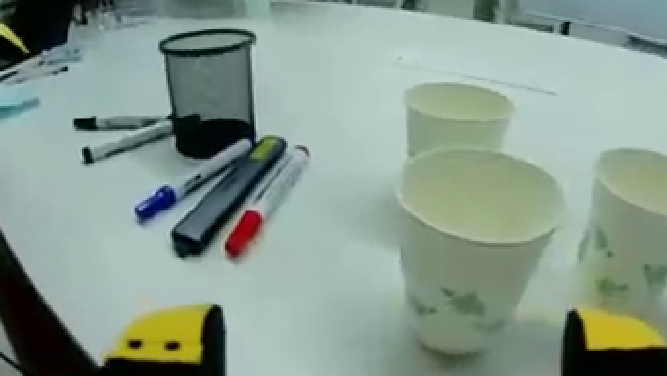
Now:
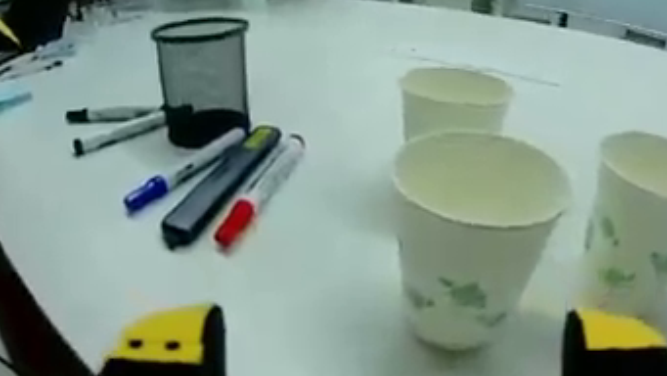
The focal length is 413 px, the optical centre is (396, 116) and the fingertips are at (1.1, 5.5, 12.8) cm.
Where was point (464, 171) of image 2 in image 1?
[465, 187]
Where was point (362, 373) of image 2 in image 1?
[366, 374]
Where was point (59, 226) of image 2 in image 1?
[70, 233]
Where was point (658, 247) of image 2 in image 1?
[650, 260]
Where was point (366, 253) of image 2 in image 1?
[370, 262]
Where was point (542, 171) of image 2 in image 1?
[539, 187]
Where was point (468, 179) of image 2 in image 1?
[469, 195]
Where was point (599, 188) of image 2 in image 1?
[593, 203]
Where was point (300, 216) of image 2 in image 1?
[306, 225]
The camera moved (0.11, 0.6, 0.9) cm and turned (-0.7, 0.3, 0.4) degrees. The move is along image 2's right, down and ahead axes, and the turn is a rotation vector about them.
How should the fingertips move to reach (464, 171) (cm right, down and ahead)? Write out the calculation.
Same point in image 1: (465, 187)
Lens distortion: small
With the camera's turn undone = (465, 187) rotated by (0.7, -0.3, -0.4) degrees = (463, 181)
Parallax in y = 181 - 171 = 10 px
Pixels from centre = 181 - 116 = 65 px
Depth = (focal length * move down - pixels from centre * move ahead) / parallax = (413 * 0.6 - 65 * 0.9) / 10 = (247.8 - 58.5) / 10 = 189.3 / 10 = 18.9 cm
Right of the camera = (x - centre x) * depth / focal length = (464 - 396) * 18.9 / 413 = 3.1 cm
Down from the camera = (y - centre y) * depth / focal length = (171 - 116) * 18.9 / 413 = 2.5 cm
Offset = (right, down, depth) - fingertips = (3.1, 2.5, 18.9) - (1.1, 5.5, 12.8) = (2.0, -3.0, 6.1) cm
If I closed now, would that point be between the fingertips? no
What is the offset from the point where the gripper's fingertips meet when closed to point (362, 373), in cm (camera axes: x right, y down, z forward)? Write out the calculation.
Same point in image 1: (366, 374)
Lens distortion: too large to triangulate
Depth by eye: about 15.2 cm
Right of the camera: about -1.5 cm
Down from the camera: about 11.0 cm
Offset = (right, down, depth) - fingertips = (-1.5, 11.0, 15.2) - (1.1, 5.5, 12.8) = (-2.6, 5.5, 2.4) cm
If I closed now, would that point be between the fingertips? no
